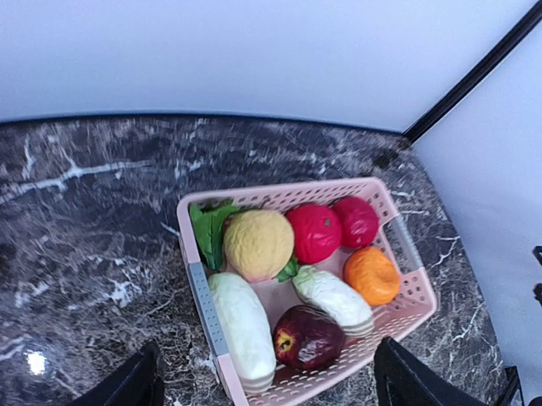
### Shifting the gripper to the camera's right: is that moving closer to the white radish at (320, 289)?
A: yes
B: no
A

### In the camera view, which side of the white radish, left or right, faces away from the gripper?
A: left
B: right
B

